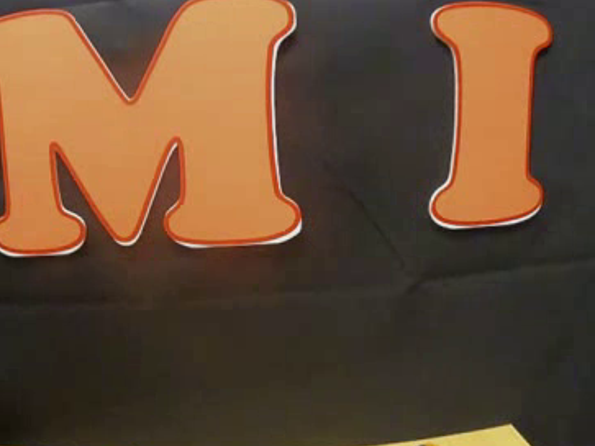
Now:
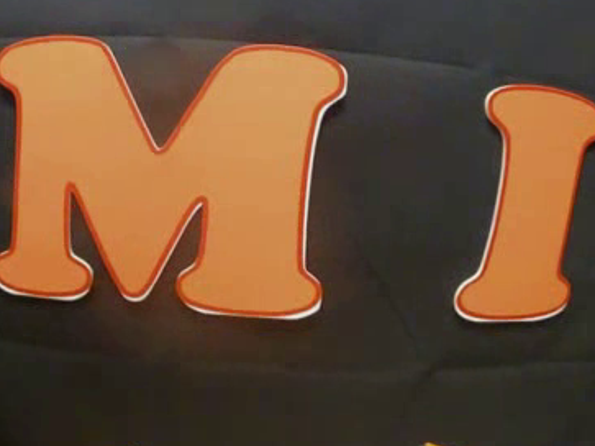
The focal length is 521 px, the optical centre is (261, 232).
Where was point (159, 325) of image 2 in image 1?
[154, 265]
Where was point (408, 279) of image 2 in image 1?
[383, 194]
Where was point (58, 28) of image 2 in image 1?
[22, 6]
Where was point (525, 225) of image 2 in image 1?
[487, 132]
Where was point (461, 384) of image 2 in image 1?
[451, 293]
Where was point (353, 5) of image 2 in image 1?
out of view
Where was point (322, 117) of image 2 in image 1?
[277, 51]
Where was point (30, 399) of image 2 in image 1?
[45, 358]
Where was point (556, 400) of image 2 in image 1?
[547, 303]
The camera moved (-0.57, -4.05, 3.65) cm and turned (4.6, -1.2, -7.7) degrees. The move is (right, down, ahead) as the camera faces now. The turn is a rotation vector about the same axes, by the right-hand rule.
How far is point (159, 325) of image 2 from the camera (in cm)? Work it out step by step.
Match in image 1: (154, 265)
Lens distortion: too large to triangulate
Estimated depth ≈ 56.4 cm
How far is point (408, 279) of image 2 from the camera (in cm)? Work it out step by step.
Match in image 1: (383, 194)
Lens distortion: too large to triangulate
Estimated depth ≈ 55.6 cm
